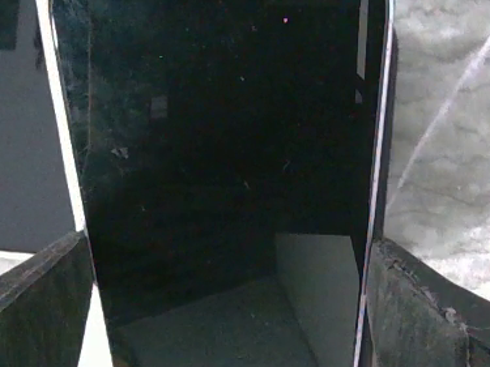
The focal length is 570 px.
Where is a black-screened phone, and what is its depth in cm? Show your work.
Position in the image: (221, 180)
Edge pixels: (81, 196), (383, 199)
Apparent size = sqrt((383 - 81)**2 + (199 - 196)**2) = 302 px
Real size ~ 7.3 cm
Depth = focal length * real size / apparent size = 570 * 7.3 / 302 = 13.8 cm
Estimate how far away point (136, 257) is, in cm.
14.5
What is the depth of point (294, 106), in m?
0.125
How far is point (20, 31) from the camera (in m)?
0.207
